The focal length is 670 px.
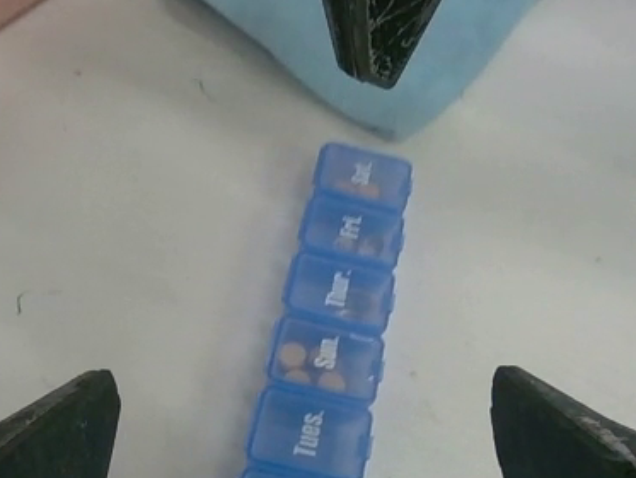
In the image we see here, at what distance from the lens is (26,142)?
0.291 m

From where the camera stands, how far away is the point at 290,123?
12.50 inches

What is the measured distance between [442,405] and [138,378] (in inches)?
4.41

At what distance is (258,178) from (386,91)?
0.078 m

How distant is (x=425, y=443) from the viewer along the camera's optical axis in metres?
0.236

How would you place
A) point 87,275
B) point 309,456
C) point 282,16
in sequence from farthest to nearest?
point 282,16
point 87,275
point 309,456

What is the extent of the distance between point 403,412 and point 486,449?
0.033 m

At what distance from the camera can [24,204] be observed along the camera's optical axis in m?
0.272

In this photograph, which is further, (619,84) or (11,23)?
(619,84)

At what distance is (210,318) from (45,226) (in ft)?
0.258

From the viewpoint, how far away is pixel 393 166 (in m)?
0.280

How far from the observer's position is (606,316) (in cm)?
27.8

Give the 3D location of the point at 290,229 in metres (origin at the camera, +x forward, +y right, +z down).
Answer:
(0.282, -0.012, -0.003)

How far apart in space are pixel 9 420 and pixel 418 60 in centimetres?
27.8

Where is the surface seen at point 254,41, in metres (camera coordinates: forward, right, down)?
(0.346, -0.032, -0.099)

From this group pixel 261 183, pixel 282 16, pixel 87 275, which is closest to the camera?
pixel 87 275

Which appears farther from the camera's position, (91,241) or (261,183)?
(261,183)

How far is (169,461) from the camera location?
8.65 inches

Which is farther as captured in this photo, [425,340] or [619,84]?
[619,84]

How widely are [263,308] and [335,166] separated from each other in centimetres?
6.6

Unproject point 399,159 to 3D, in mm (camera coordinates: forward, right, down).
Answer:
(282, 34, -33)

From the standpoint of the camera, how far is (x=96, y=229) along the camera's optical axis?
27.0 centimetres

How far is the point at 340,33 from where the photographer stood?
0.539ft
